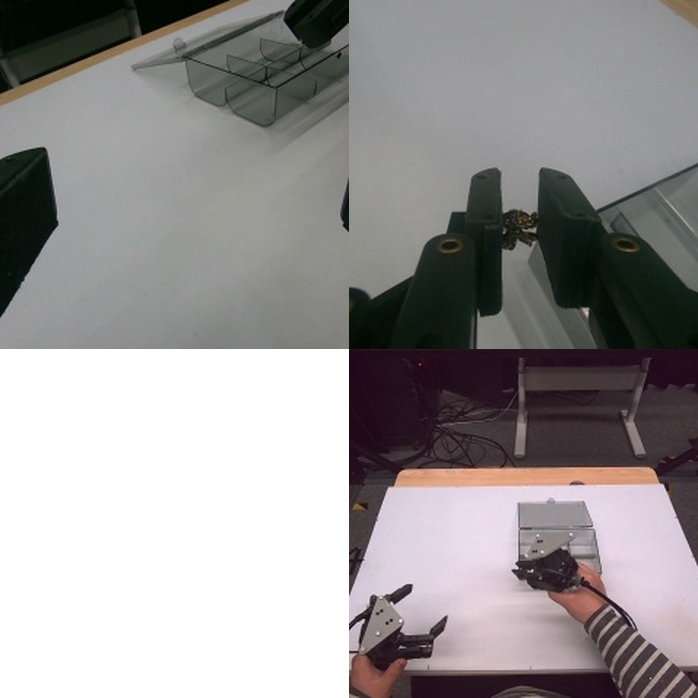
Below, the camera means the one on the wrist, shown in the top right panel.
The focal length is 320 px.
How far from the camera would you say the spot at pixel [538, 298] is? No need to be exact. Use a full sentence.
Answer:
The camera is separated from the spot at pixel [538, 298] by 7 inches.
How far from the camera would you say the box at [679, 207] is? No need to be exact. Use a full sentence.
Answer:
The camera is separated from the box at [679, 207] by 9 inches.
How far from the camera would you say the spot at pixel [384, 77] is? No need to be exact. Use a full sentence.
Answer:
The camera is separated from the spot at pixel [384, 77] by 10 inches.
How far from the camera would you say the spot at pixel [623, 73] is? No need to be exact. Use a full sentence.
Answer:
The camera is separated from the spot at pixel [623, 73] by 12 inches.
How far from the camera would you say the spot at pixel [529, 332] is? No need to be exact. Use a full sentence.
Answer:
The camera is separated from the spot at pixel [529, 332] by 7 inches.
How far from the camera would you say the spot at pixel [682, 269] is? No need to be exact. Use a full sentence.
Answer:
The camera is separated from the spot at pixel [682, 269] by 8 inches.
